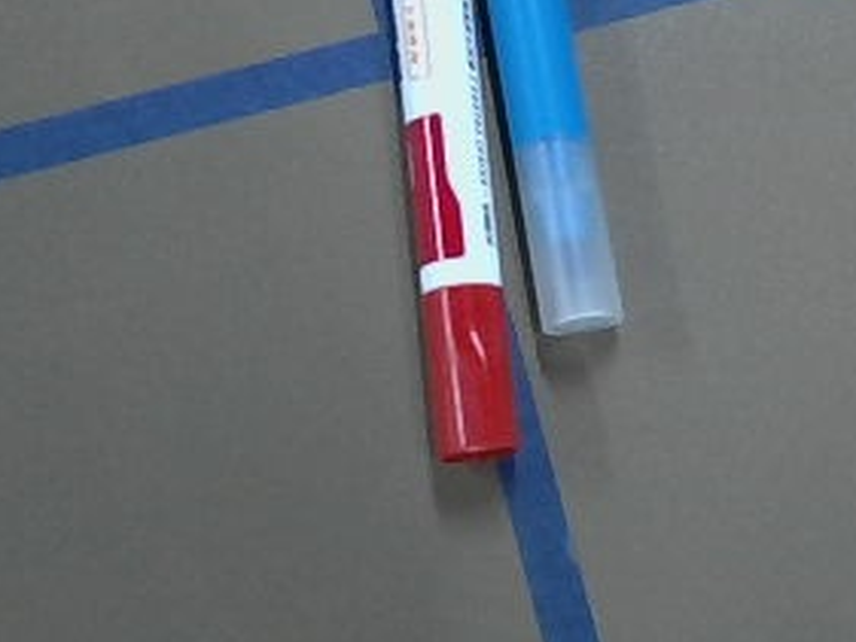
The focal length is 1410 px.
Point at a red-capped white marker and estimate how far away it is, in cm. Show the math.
Pixel: (458, 247)
Opposite edges: (401, 98), (480, 91)
Size in the image = √((480 − 401)² + (98 − 91)²) = 79 px
Physical size ≈ 1.5 cm
Distance = focal length × physical size ÷ size in the image = 1410 × 1.5 ÷ 79 = 26.8 cm
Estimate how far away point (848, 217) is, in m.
0.274
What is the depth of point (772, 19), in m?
0.281
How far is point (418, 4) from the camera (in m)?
0.265
